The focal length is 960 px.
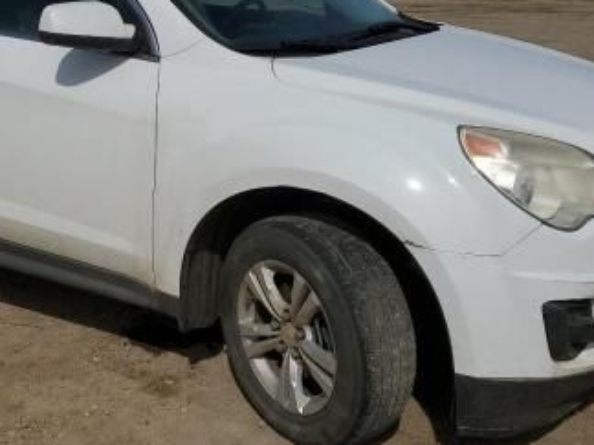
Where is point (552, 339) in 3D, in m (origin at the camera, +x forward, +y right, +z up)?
(2.90, 0.74, -0.34)

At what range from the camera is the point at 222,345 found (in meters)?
4.19

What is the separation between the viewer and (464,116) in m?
2.97

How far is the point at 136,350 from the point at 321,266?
4.36 ft

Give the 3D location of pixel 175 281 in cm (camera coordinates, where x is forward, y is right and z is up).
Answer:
(346, -44, -21)

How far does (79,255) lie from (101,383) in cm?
53

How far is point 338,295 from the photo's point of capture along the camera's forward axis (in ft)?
9.99

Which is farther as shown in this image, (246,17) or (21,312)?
(21,312)

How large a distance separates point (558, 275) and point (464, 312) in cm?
28

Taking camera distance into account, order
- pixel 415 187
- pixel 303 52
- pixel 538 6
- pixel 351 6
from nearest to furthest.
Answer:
pixel 415 187 → pixel 303 52 → pixel 351 6 → pixel 538 6

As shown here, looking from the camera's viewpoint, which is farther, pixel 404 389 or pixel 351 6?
pixel 351 6

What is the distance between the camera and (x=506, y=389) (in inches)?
116

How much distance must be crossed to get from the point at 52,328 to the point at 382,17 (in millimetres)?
2017

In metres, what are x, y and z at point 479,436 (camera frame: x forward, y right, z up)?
(3.13, 0.57, -0.68)

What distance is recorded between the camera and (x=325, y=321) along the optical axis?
3190 millimetres

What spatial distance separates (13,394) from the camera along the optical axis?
367cm

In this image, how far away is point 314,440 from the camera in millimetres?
3276

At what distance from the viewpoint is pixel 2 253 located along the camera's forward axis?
3905mm

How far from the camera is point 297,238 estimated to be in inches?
123

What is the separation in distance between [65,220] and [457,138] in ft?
5.14

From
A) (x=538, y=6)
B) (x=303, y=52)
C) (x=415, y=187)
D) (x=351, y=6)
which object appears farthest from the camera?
(x=538, y=6)

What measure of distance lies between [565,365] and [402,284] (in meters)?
0.66
